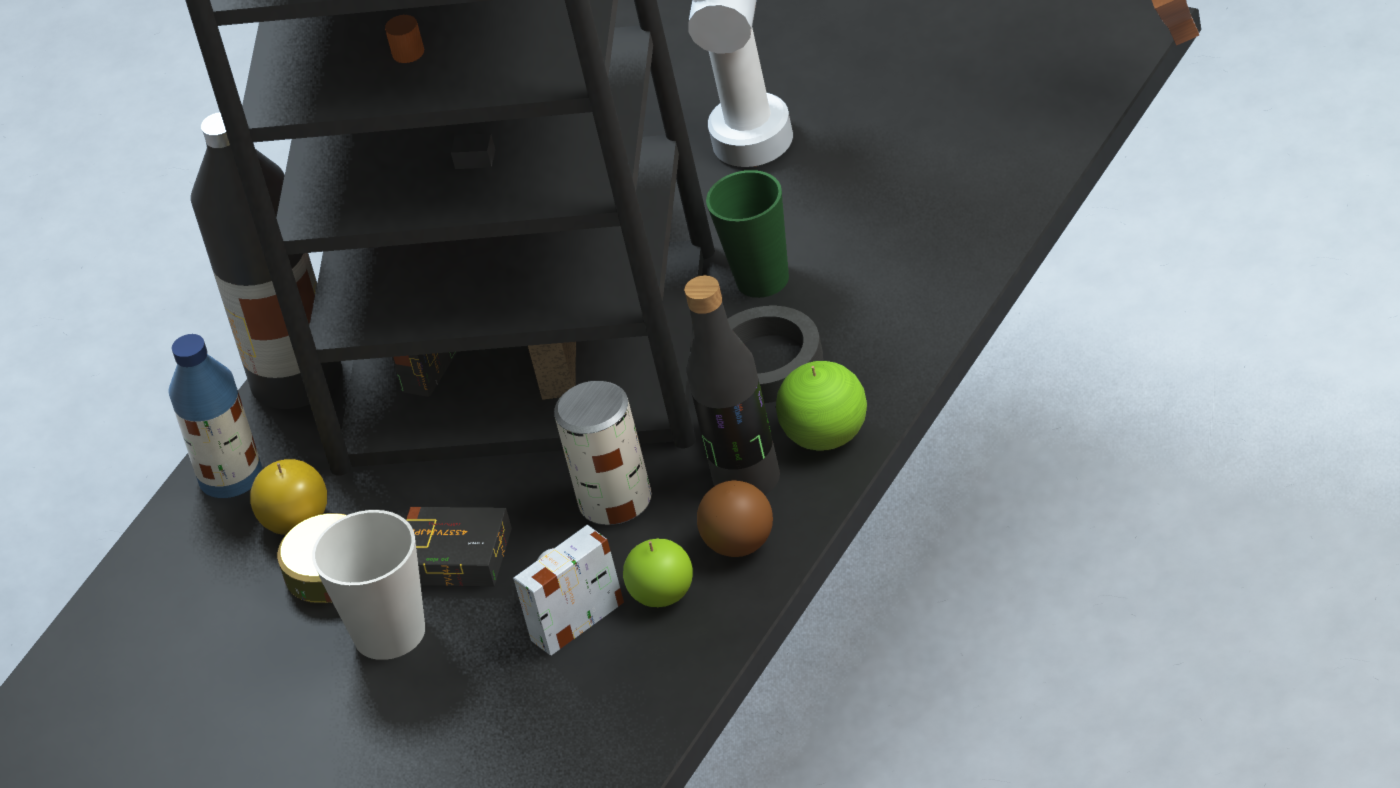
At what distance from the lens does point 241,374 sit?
6.07 m

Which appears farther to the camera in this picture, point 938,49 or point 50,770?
point 938,49

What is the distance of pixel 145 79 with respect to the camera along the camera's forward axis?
6.49 meters

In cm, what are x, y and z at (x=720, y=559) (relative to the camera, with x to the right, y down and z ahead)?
(1.8, 14.5, 471.4)

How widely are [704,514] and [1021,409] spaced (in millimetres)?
1177

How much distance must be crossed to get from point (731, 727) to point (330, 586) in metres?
0.98

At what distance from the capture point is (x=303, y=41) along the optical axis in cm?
468.7

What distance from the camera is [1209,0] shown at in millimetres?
6250

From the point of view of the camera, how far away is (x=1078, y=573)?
18.392 ft

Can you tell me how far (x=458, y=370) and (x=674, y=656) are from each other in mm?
435

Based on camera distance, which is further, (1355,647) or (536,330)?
(1355,647)

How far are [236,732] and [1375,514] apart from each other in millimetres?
1455

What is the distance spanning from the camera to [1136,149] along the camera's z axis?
239.38 inches

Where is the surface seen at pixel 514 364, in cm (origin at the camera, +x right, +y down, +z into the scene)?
(-17.0, -2.7, 492.5)

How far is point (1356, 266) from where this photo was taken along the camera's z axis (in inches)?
231.27

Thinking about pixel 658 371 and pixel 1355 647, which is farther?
pixel 1355 647

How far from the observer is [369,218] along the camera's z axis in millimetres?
4702
